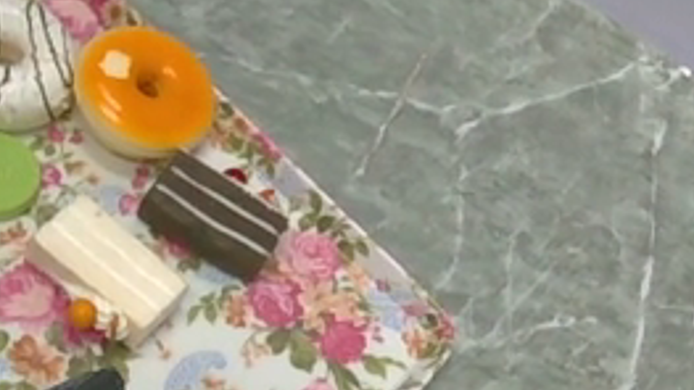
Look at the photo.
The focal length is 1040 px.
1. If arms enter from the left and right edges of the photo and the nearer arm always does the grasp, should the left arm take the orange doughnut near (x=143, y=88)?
yes
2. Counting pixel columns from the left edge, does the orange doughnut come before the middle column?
yes
